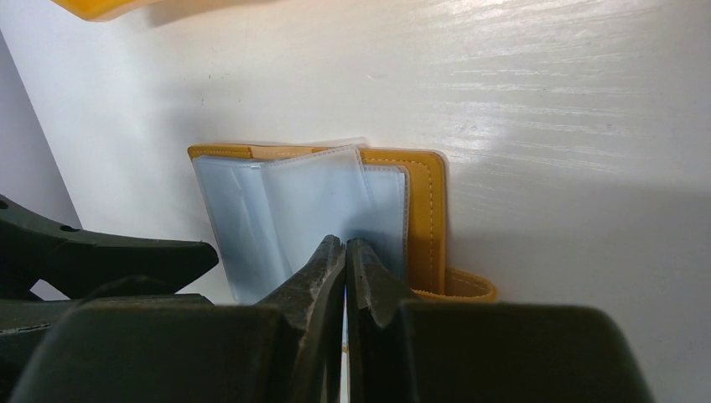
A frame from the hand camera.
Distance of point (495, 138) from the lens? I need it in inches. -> about 4.2 in
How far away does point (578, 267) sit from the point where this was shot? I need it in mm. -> about 103 mm
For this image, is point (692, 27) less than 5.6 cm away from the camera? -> nope
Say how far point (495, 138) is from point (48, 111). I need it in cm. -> about 56.8 cm
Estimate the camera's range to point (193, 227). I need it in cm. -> about 27.5 cm
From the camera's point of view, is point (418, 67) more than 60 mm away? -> yep
